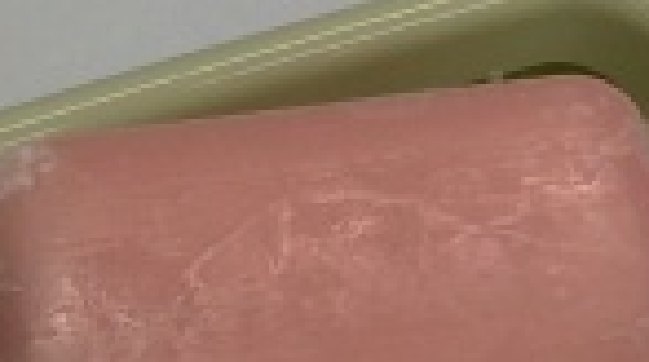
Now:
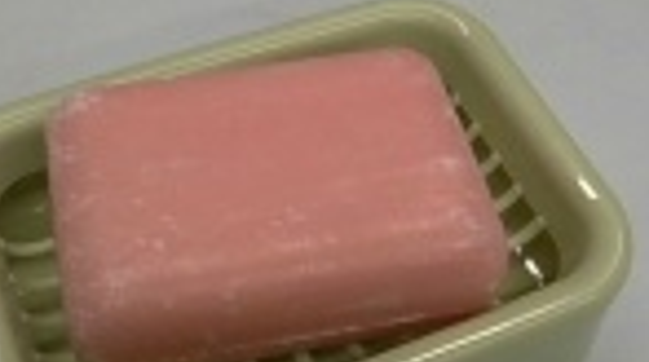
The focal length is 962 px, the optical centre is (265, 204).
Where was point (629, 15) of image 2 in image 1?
out of view
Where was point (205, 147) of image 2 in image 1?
[234, 279]
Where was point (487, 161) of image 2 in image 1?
out of view
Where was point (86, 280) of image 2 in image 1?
out of view
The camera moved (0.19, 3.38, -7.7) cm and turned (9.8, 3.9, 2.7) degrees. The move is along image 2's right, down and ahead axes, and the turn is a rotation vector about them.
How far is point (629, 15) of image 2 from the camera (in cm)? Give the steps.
Match in image 1: out of view, so can't triangulate
Depth by eye ~ 25.7 cm
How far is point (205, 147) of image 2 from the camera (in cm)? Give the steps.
Match in image 1: (234, 279)
Lens distortion: small
With the camera's turn undone = (234, 279) rotated by (-9.8, -3.9, -2.7) degrees = (174, 452)
Disparity in y = 452 - 147 = 305 px
Pixels from centre = 452 - 204 = 248 px
Depth = (focal length * move down - pixels from centre * move ahead) / disparity = (962 * 3.38 - 248 * (-7.7)) / 305 = (3251.56 - (-1909.6)) / 305 = 5161.16 / 305 = 16.9 cm
